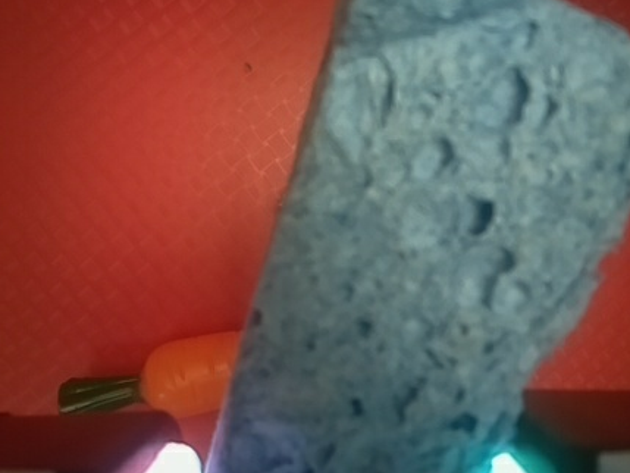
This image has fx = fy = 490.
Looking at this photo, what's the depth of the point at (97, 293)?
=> 6.7in
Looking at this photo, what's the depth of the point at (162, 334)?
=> 6.9in
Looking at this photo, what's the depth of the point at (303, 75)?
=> 6.9in
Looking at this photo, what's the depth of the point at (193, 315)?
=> 6.9in
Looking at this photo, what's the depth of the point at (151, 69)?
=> 6.6in
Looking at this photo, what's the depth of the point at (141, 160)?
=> 6.7in
